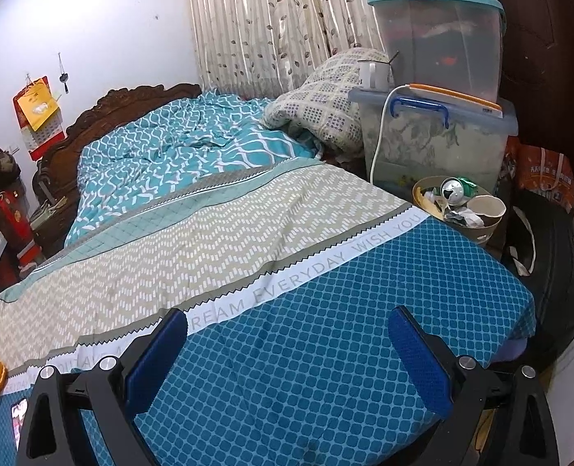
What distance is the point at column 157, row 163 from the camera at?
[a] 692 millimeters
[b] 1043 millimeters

b

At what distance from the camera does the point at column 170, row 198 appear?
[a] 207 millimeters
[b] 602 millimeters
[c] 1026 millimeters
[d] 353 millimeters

b

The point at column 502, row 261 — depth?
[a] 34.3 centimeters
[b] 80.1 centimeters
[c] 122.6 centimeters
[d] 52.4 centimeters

d

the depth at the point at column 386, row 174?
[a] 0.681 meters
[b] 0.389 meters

a

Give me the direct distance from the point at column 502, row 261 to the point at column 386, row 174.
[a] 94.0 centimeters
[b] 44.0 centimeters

b

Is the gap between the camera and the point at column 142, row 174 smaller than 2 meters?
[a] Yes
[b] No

a

